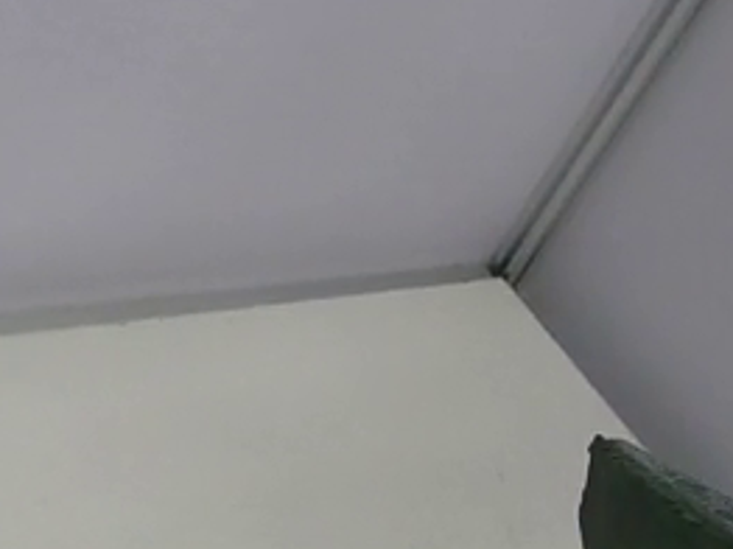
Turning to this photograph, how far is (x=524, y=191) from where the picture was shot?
3.401 ft

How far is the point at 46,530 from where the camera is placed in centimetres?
64.4

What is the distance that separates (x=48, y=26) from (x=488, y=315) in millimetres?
502

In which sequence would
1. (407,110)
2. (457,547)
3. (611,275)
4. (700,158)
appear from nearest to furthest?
(457,547)
(407,110)
(700,158)
(611,275)

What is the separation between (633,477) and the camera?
128mm

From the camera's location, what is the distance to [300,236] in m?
0.903

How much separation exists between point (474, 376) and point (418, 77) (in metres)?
0.252

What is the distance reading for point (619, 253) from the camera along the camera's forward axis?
1.001 meters

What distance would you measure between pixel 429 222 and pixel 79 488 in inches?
16.89

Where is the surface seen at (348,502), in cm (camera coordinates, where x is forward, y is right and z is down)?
(76.2, -1.4, 15.9)

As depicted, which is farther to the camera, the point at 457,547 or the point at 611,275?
the point at 611,275

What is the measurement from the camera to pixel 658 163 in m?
0.965

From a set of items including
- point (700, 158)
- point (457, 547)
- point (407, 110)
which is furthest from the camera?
point (700, 158)

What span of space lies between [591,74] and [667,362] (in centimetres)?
25.4

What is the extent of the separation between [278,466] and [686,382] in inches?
15.23

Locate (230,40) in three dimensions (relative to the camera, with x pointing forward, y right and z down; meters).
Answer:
(0.717, -0.089, -0.151)

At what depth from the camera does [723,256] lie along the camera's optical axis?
0.924 m

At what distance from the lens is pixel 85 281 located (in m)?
0.801

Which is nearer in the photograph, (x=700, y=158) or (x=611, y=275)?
(x=700, y=158)

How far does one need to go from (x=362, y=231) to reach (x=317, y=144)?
0.130 m

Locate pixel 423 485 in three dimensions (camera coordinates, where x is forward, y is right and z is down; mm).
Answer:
(804, 41, 155)

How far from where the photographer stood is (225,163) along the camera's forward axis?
794 millimetres

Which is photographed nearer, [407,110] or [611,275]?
[407,110]
